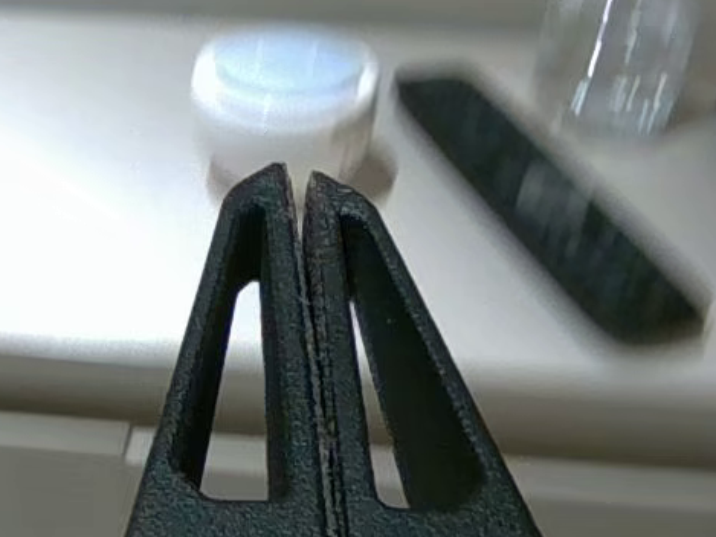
The camera sees the point at (677, 524) at a depth of 0.362 meters.
The z-distance from the camera to the point at (481, 353) is 0.352 meters.
Relative to the camera, the point at (561, 318) sits at a depth of 0.369 meters.
